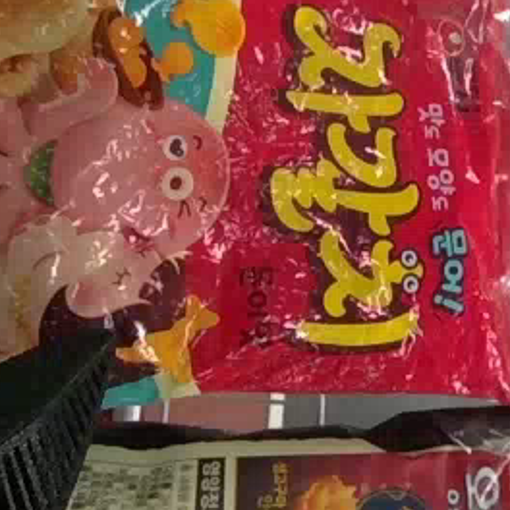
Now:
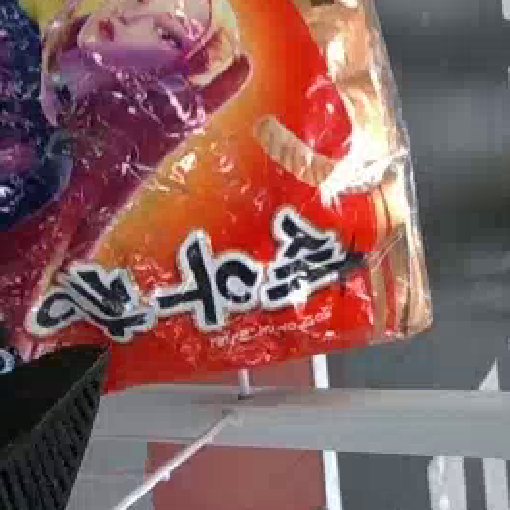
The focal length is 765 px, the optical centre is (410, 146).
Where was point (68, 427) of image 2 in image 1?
on the gripper
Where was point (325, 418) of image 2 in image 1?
out of view
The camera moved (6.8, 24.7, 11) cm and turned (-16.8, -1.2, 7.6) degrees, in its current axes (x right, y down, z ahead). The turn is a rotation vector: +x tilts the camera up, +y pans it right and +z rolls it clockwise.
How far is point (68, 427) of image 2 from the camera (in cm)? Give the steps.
Match in image 1: it moves with the camera, so can't triangulate
Depth by eye ≈ 13.3 cm
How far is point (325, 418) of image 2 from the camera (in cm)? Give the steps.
Match in image 1: out of view, so can't triangulate
Depth by eye ≈ 25.6 cm
